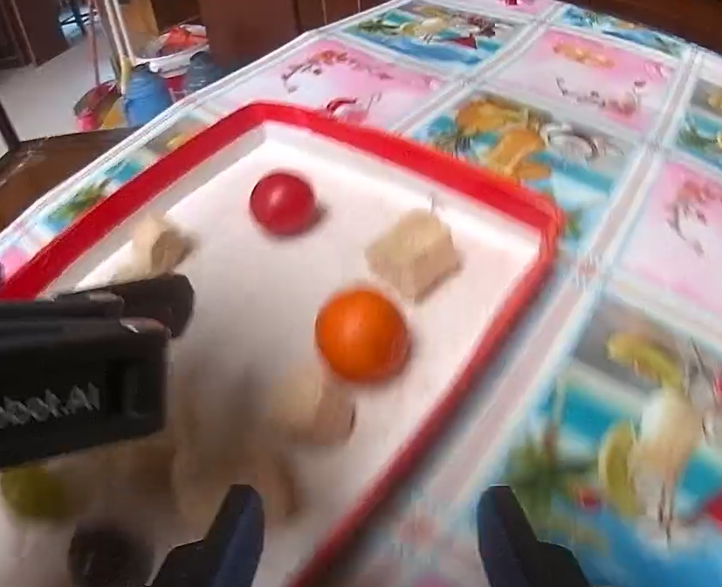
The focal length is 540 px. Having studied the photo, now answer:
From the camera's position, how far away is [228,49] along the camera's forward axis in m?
1.54

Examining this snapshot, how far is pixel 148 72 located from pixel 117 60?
0.52m

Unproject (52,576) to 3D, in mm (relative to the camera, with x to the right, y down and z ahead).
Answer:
(-112, 98, 149)

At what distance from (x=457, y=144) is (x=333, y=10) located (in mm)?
1227

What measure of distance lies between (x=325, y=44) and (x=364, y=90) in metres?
0.08

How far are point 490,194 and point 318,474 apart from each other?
148mm

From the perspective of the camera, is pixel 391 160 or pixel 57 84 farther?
pixel 57 84

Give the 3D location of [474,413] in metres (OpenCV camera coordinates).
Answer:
(0.042, 0.044, 0.191)

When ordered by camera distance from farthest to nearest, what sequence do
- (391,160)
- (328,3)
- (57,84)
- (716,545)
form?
(57,84) > (328,3) > (391,160) > (716,545)

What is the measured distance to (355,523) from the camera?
0.473 feet

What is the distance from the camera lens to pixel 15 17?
8.565ft

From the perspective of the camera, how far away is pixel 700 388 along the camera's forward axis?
18.9cm

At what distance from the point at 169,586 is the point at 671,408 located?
190 millimetres

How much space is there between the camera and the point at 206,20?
1496 mm

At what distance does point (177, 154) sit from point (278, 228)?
0.08 m

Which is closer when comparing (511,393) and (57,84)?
(511,393)

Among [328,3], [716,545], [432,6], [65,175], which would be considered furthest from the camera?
[328,3]

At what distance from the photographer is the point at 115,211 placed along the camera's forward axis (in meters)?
0.26

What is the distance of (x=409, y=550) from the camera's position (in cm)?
15.8

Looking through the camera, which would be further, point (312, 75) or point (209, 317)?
point (312, 75)

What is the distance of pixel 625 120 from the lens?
33.3 cm

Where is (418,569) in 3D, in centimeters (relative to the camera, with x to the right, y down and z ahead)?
(1.8, 8.7, 15.3)

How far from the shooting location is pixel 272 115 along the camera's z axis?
0.30 metres
